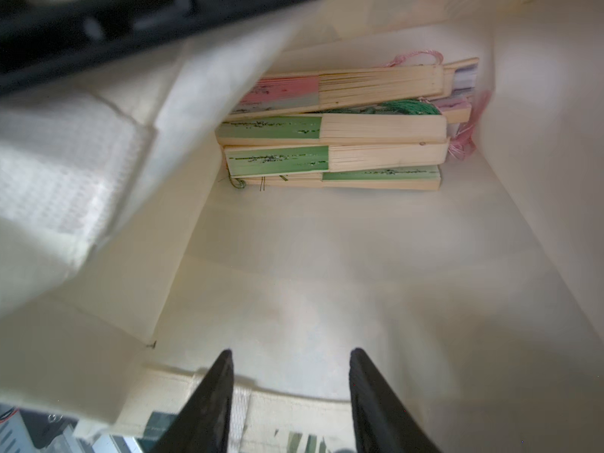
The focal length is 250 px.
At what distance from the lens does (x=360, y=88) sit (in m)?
0.231

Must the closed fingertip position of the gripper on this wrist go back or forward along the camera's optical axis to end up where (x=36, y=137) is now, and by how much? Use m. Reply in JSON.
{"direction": "back", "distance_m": 0.042}

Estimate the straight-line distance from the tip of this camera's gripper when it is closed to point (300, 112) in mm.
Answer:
202

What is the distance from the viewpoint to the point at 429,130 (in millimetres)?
227

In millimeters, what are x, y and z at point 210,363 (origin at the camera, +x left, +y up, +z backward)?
(73, -101, -196)

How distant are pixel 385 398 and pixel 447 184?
225 millimetres

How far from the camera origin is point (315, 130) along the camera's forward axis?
0.229 metres

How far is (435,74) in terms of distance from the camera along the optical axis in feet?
0.755

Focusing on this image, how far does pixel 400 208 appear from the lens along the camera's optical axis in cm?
24.5

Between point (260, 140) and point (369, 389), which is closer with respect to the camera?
point (369, 389)

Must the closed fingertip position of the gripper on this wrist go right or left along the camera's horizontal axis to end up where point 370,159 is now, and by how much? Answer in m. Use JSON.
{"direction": "right", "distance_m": 0.069}

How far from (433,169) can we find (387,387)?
211mm

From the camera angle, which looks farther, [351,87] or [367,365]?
[351,87]

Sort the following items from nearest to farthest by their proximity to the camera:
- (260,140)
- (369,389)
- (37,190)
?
(37,190) < (369,389) < (260,140)

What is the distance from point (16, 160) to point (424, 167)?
0.851 ft

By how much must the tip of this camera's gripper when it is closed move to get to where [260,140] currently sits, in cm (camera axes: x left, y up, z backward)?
(3.1, 12.4, -13.5)

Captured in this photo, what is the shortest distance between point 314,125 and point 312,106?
17 mm

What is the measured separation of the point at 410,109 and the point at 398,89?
0.019 metres

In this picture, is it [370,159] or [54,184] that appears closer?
[54,184]

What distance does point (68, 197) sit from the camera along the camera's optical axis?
56mm

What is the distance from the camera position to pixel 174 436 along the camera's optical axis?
0.061 m

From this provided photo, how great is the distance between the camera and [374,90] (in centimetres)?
23.1

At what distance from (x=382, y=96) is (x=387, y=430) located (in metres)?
0.234

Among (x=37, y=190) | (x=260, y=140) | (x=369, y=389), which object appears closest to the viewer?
(x=37, y=190)

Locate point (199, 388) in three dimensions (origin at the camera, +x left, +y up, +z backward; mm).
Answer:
(32, -46, -76)

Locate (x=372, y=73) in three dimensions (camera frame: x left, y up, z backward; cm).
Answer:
(-6.2, 12.7, -23.0)

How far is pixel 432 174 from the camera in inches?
9.50
